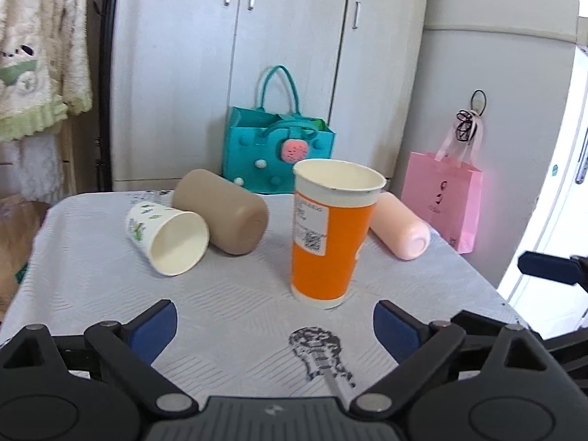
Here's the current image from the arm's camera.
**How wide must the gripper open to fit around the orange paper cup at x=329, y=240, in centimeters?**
Around 6.6 centimeters

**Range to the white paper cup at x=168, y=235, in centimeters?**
Around 32.9 centimeters

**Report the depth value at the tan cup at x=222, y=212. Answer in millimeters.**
Around 359 millimeters

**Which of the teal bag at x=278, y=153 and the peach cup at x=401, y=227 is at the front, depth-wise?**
The peach cup

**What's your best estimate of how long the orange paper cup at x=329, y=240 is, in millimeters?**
Around 137 millimeters

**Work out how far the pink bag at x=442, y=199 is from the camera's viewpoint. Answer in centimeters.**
Around 94.5 centimeters

